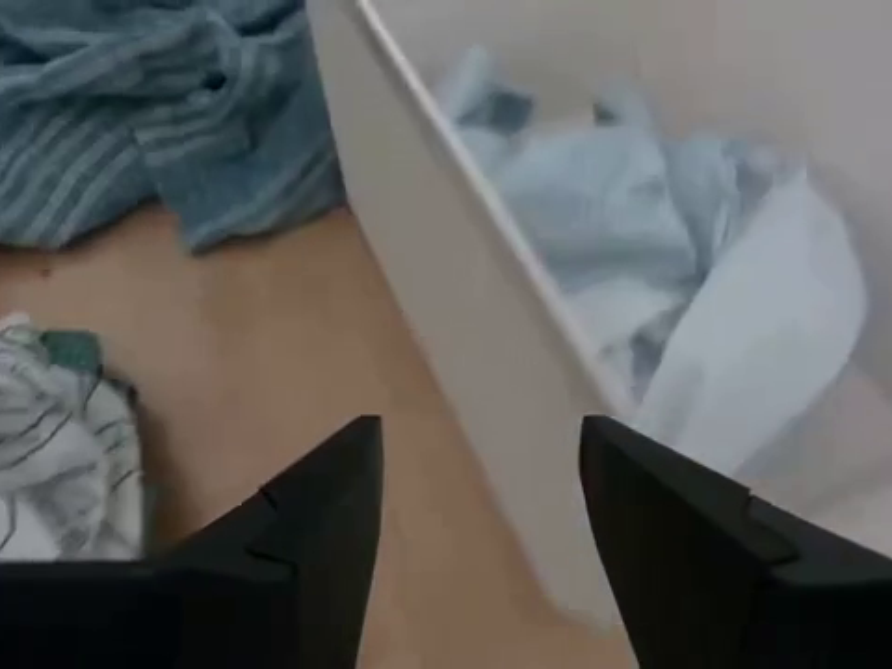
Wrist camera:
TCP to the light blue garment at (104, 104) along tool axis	34.4 centimetres
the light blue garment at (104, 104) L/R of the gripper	Left
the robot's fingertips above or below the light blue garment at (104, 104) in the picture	Below
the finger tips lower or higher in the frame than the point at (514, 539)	Higher
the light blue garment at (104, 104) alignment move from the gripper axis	Left 23.2 centimetres, up 6.1 centimetres
